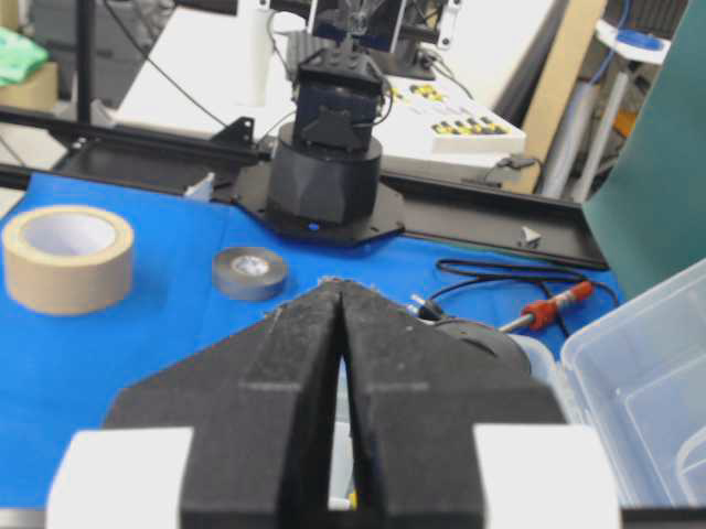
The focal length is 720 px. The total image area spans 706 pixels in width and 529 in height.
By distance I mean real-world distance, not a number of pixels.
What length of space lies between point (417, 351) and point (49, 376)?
51.8cm

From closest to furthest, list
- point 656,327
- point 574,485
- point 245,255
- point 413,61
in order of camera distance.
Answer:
1. point 574,485
2. point 656,327
3. point 245,255
4. point 413,61

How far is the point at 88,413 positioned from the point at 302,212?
34.7 centimetres

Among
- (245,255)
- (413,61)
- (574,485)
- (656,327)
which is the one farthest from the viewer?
(413,61)

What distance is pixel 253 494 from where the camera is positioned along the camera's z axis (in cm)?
7.7

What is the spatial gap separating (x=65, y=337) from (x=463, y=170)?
2.246ft

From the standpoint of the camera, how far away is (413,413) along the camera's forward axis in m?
0.083

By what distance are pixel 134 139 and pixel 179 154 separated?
0.071 m

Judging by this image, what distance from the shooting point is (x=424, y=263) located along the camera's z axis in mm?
764

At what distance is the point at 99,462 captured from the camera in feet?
0.257

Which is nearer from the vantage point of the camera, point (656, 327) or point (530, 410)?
point (530, 410)

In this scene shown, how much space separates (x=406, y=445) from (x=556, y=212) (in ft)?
2.864

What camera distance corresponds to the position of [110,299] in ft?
2.116

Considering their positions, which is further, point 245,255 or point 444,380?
point 245,255

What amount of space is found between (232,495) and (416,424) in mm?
22

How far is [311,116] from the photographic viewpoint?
2.423 feet

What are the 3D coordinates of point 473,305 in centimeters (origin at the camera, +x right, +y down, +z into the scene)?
(12.3, 3.0, 70.3)

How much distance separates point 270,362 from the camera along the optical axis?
10.0 centimetres

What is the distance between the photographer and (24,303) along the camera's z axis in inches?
24.69

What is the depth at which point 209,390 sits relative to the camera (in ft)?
0.294

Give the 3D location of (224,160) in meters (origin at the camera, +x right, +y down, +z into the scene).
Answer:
(-0.168, -0.155, 0.972)

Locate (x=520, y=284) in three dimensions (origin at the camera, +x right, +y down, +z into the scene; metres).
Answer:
(0.179, 0.011, 0.746)

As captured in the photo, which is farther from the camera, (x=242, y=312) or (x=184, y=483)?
(x=242, y=312)
